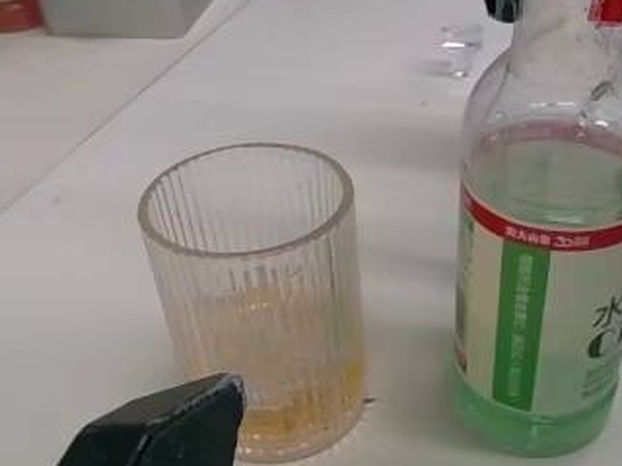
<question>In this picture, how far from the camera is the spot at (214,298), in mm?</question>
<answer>237 mm</answer>
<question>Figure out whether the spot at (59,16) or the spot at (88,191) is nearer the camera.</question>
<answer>The spot at (88,191)</answer>
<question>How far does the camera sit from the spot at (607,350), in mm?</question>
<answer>234 mm</answer>
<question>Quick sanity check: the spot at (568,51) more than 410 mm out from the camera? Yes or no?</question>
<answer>No</answer>
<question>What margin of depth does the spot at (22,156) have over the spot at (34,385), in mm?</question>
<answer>161 mm</answer>
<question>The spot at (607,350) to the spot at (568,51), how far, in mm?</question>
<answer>97 mm</answer>
